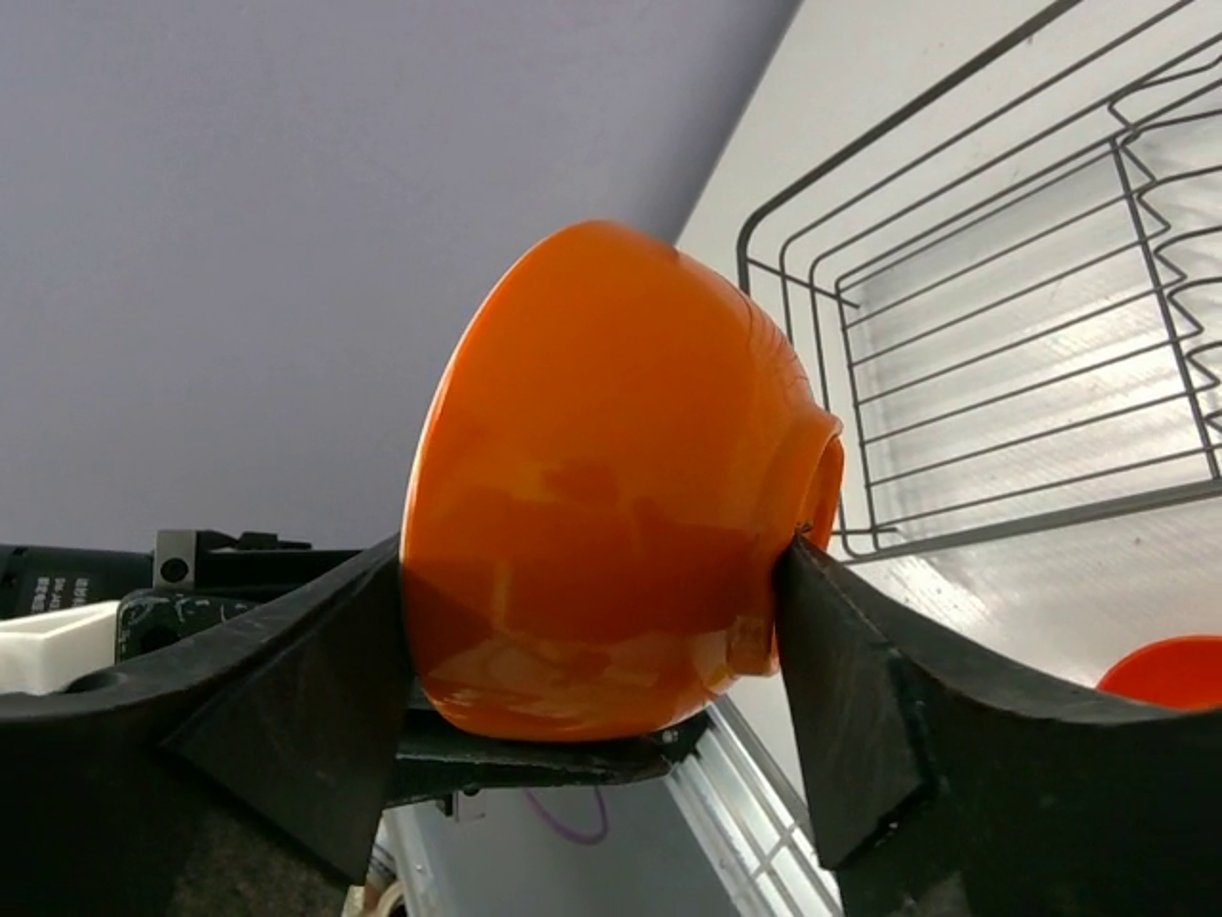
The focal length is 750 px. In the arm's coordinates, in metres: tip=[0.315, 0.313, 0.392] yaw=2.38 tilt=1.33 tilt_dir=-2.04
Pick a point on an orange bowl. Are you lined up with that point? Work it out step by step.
Orange bowl: pixel (631, 447)
Going straight down, the gripper lands at: (599, 548)
Error right in the picture ≈ 0.026 m
Error up in the picture ≈ 0.011 m
Picture right, in the arm's axes = (cos(yaw), sin(yaw)) = (cos(2.38), sin(2.38)) = (-0.724, 0.690)
Picture up, in the arm's axes = (-sin(yaw), cos(yaw)) = (-0.690, -0.724)
Move = error right · picture right + error up · picture up = 0.026 · (-0.724, 0.690) + 0.011 · (-0.690, -0.724) = (-0.026, 0.010) m
Goal = tip + move = (0.315, 0.313) + (-0.026, 0.010) = (0.289, 0.323) m
Length of the move = √((-0.026)² + 0.010²) = 0.028 m
Lined up (within 0.02 m)? 0.028 ≥ 0.02, so no
